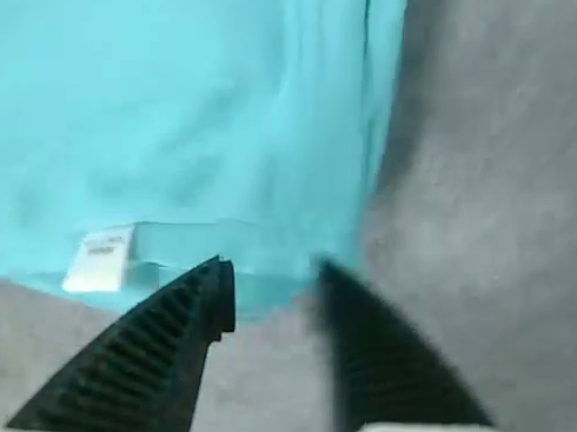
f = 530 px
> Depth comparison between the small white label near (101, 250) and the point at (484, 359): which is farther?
The point at (484, 359) is further away.
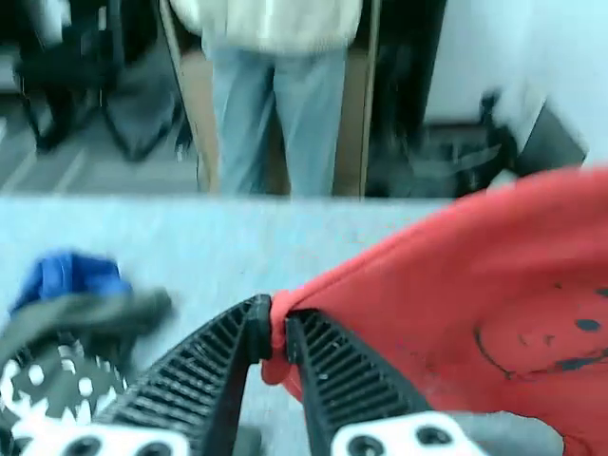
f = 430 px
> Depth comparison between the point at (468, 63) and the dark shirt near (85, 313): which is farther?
The point at (468, 63) is further away.
